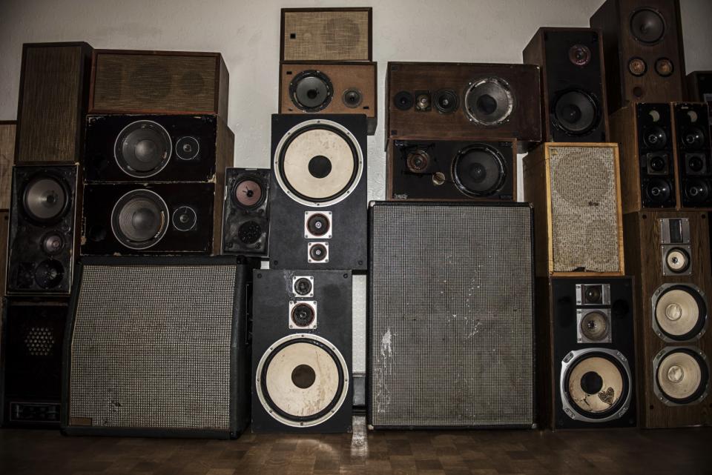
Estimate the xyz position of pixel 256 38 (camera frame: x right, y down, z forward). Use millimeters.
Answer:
(-618, -1241, 3033)

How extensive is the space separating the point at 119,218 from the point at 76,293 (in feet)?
1.31

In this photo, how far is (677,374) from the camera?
7.77 ft

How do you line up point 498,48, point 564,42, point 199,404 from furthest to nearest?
point 498,48 > point 564,42 > point 199,404

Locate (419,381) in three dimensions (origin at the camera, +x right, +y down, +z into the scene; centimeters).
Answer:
(28, 65, 218)

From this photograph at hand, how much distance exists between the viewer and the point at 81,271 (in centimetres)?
227

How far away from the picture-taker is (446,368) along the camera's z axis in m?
2.19

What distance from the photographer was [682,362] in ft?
7.76

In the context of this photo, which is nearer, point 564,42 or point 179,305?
point 179,305

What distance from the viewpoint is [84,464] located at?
185 centimetres

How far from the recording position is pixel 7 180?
2623mm

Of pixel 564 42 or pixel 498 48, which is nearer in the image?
pixel 564 42

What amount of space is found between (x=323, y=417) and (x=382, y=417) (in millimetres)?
262

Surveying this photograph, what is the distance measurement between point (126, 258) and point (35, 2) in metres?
2.04

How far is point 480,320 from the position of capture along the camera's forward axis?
2211mm

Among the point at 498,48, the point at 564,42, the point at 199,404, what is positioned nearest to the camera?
the point at 199,404

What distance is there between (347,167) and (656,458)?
5.84ft

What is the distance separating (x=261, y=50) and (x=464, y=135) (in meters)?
1.42

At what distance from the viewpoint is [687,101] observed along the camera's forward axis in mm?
2688

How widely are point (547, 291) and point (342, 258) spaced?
3.24ft

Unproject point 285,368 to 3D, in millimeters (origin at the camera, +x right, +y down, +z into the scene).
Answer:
(-315, 590, 2184)

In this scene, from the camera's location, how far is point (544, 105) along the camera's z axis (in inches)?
98.9
